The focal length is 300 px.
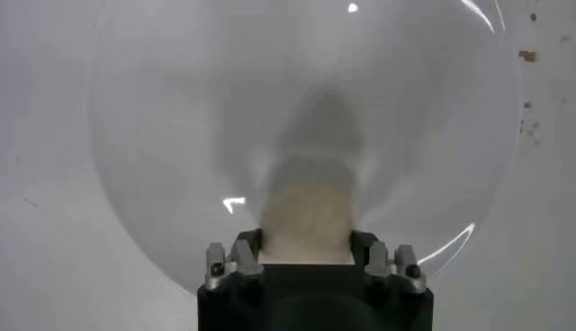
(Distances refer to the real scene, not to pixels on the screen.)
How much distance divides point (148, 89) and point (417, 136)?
0.216 metres

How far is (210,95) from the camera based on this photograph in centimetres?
23.4

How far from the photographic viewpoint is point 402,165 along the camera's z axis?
0.242 meters

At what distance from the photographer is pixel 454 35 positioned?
0.727 feet

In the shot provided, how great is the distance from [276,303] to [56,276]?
23.3 centimetres

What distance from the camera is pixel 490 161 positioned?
0.783ft

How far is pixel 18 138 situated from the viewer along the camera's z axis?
0.238 meters

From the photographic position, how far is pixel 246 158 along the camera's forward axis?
241mm

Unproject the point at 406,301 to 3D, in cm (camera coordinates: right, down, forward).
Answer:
(5.3, 6.3, 13.6)

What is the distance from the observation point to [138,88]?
8.83 inches

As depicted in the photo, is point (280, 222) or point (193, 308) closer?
point (280, 222)

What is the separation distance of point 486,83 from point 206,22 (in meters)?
0.221

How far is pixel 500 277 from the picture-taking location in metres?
0.256

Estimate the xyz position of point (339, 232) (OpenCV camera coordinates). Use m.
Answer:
(0.038, 0.051, 0.230)

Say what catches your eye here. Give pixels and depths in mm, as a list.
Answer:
- bun (308,210): 234 mm
- plate (181,136): 236 mm

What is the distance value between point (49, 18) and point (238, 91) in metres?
0.157

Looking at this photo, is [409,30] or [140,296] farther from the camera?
[140,296]
